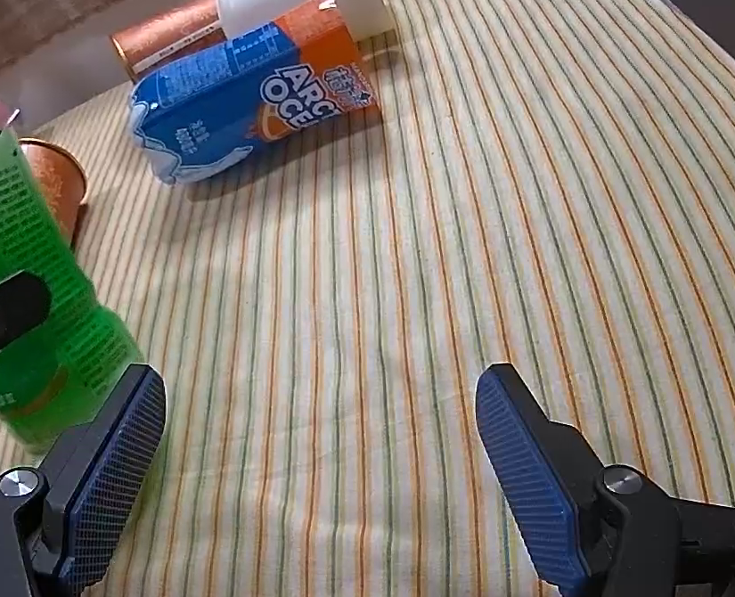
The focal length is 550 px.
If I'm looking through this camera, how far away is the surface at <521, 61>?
Roughly 26.8 centimeters.
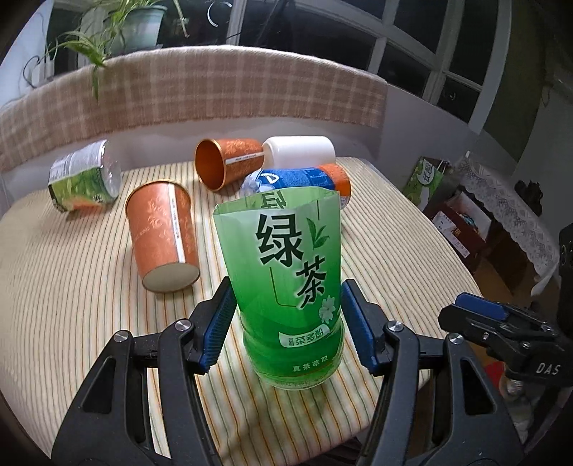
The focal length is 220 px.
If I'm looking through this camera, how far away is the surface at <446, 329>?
Roughly 10.7 centimeters.
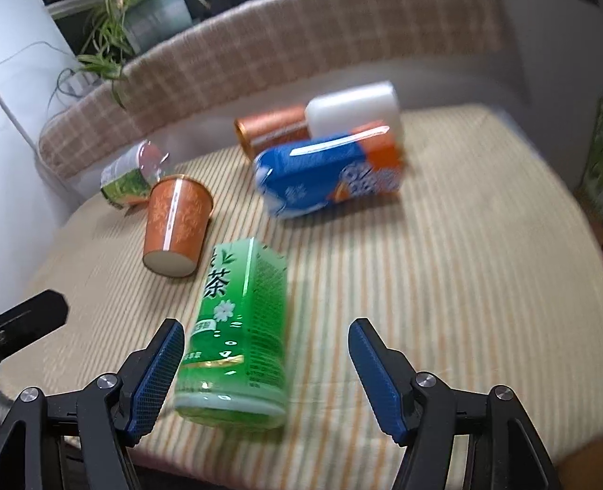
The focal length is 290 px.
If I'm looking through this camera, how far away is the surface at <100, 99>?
Roughly 38.2 centimeters.
